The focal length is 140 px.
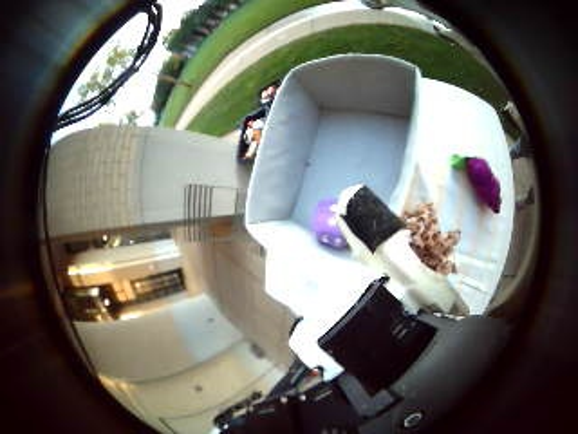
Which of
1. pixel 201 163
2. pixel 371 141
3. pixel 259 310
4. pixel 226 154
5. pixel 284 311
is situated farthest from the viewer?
pixel 259 310

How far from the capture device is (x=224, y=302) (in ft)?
8.54

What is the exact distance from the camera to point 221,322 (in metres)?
2.62

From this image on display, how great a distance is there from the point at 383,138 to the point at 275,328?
7.779 feet

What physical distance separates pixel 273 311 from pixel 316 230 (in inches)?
75.49

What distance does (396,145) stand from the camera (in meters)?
0.21

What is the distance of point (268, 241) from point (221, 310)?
3924 mm

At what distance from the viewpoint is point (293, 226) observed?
33.2 centimetres

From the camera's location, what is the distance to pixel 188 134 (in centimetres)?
95.4

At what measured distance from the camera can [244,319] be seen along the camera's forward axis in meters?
2.16

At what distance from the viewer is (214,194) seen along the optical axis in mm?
1238

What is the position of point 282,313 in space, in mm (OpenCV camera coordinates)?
(-60, 1295, 1536)

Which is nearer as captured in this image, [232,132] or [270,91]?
[270,91]

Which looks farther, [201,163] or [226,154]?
[226,154]

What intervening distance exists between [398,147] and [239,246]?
2.06 m

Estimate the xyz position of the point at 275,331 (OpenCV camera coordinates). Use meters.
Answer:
(-0.180, 1.795, 1.674)

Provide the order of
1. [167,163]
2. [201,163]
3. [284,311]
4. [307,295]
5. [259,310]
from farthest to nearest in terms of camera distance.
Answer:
[259,310] → [284,311] → [201,163] → [167,163] → [307,295]

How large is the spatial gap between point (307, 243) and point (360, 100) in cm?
31.9

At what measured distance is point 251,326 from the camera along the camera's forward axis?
80.85 inches

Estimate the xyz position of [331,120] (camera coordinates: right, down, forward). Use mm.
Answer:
(108, -229, 287)

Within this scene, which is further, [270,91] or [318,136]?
[270,91]

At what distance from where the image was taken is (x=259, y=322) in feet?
6.19

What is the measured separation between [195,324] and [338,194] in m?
4.28
